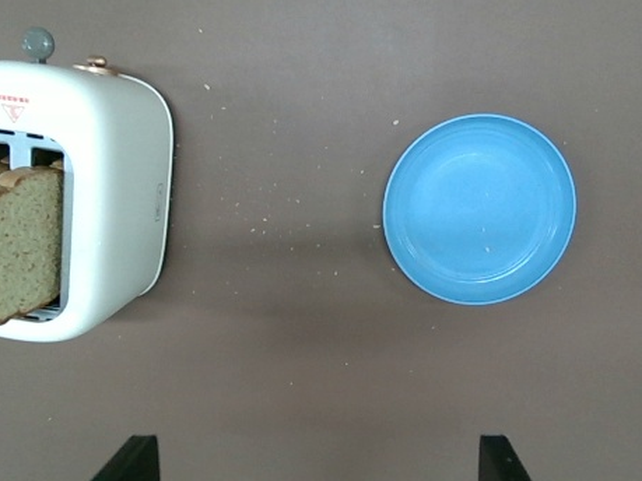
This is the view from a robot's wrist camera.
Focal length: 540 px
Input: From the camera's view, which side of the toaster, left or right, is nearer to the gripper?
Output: right
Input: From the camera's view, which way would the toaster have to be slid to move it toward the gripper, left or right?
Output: right
